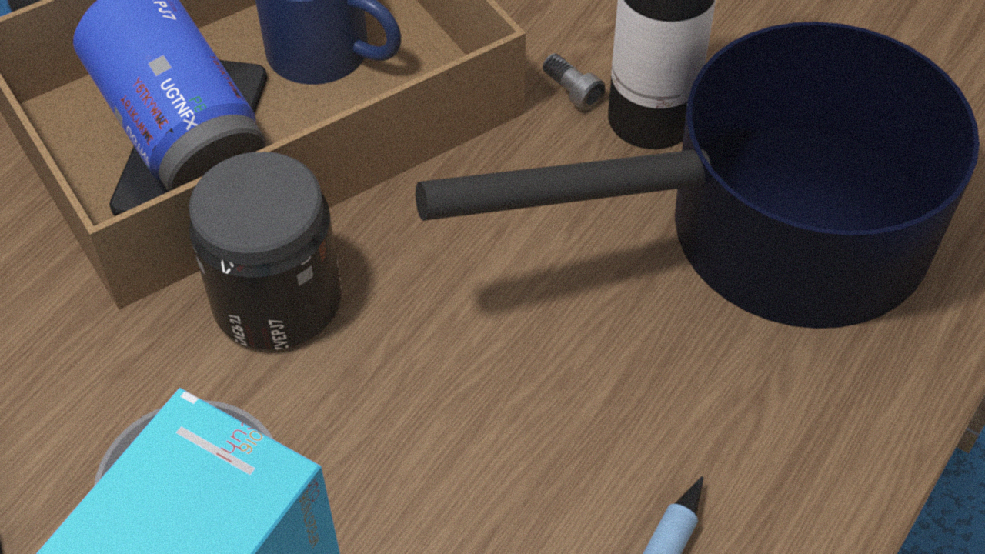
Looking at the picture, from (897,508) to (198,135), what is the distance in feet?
1.507

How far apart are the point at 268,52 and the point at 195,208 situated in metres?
0.220

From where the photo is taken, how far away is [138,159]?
909 mm

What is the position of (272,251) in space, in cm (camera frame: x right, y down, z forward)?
(-12.1, -1.4, 75.8)

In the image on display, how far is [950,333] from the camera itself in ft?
2.748

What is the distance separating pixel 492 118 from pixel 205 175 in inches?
8.77

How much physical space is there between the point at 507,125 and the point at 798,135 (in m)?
0.196

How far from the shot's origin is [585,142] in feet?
3.056

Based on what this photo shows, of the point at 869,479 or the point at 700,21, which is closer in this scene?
the point at 869,479

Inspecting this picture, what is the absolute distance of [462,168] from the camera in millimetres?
918

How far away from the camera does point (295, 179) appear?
0.784 meters

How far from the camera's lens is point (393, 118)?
872 mm

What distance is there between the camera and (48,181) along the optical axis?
0.874 metres

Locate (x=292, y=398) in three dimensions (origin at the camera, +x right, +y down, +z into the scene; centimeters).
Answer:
(-11.7, 7.1, 81.2)

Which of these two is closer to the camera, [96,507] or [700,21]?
[96,507]

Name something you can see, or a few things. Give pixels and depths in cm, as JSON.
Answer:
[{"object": "jar", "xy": [265, 250], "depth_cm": 75.6}, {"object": "pot", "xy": [796, 159], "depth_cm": 91.6}]

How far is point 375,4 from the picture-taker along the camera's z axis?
91.1 centimetres

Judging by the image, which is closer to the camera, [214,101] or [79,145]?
[214,101]
